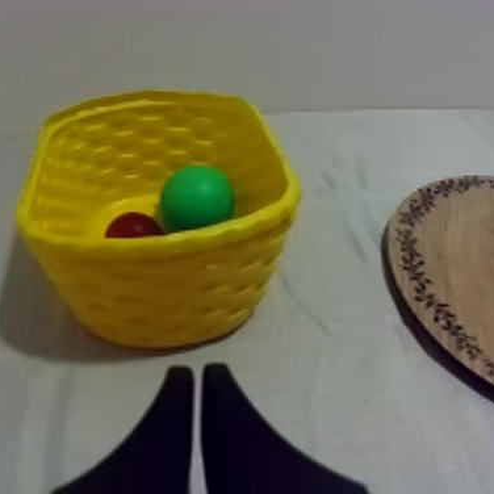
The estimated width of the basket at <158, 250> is 6.8in.
